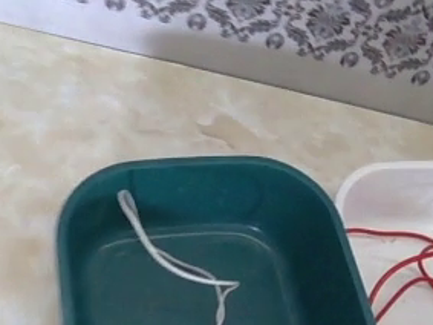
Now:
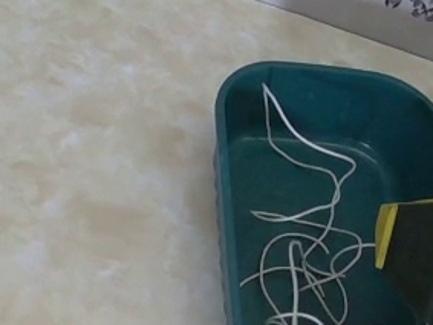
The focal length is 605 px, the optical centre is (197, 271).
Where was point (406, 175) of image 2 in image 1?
[300, 266]
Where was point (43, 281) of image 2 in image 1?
out of view
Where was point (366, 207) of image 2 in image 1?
[259, 306]
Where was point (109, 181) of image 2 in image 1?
out of view
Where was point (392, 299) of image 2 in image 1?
out of view
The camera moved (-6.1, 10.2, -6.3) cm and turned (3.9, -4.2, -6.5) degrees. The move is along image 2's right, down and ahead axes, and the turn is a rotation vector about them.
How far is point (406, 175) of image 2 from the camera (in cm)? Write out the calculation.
Same point in image 1: (300, 266)
Lens distortion: small
Without the rotation = (300, 266) rotated by (-3.9, 4.2, 6.5) degrees = (344, 322)
Parallax in y = 322 - 175 = 147 px
Pixels from centre = 322 - 271 = 51 px
Depth = (focal length * move down - pixels from centre * move ahead) / parallax = (605 * 10.2 - 51 * (-6.3)) / 147 = (6171 - (-321.3)) / 147 = 6492.3 / 147 = 44.2 cm
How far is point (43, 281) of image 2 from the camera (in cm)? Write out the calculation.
Same point in image 1: out of view, so can't triangulate
Depth by eye: about 37.2 cm
